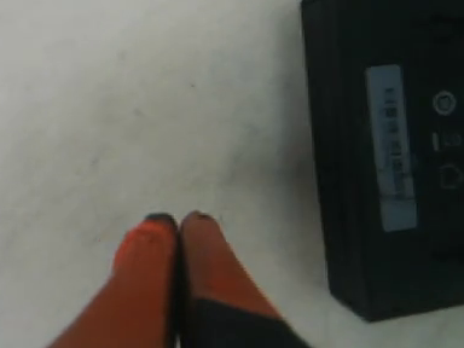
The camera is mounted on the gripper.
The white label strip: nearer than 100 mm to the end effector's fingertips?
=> yes
